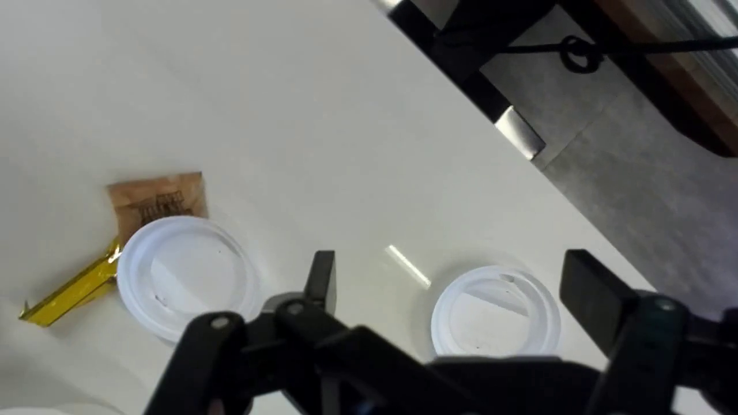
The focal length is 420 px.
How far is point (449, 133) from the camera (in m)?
0.302
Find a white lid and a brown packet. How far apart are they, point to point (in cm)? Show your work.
White lid: pixel (188, 277), depth ≈ 30.6 cm
Brown packet: pixel (152, 199), depth ≈ 29.2 cm
Offset across the image ≈ 5.9 cm
Depth offset = 30.6 - 29.2 = 1.4 cm
Straight-line distance = √(offset across the image² + depth offset²) = √(5.9² + 1.4²) = 6.1 cm
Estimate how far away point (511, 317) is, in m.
0.318
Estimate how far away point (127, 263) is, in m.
0.289
